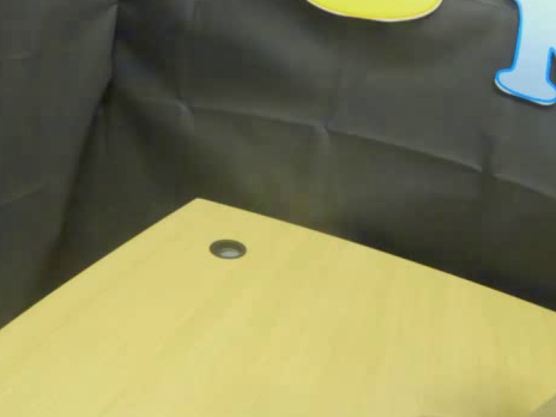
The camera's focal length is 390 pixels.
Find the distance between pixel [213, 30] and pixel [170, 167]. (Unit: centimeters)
40.9 cm
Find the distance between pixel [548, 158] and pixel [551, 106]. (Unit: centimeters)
13.0 cm
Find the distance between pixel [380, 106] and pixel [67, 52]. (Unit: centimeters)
75.4 cm
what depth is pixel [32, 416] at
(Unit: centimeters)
28.1 cm
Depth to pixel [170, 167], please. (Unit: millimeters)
950 mm
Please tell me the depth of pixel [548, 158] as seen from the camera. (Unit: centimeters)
65.1 cm
